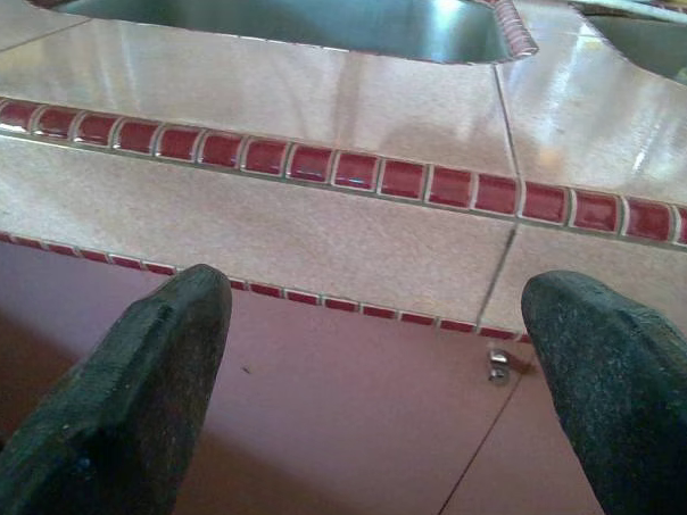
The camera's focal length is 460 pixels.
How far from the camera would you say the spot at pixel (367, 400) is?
15.4 inches
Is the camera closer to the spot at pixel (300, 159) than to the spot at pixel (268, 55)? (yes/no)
Yes
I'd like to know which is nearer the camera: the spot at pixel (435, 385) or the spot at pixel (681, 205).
The spot at pixel (681, 205)
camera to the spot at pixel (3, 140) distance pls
8.0 inches
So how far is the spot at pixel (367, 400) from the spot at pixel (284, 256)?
8.8 inches
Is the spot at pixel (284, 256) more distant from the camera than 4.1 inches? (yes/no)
Yes
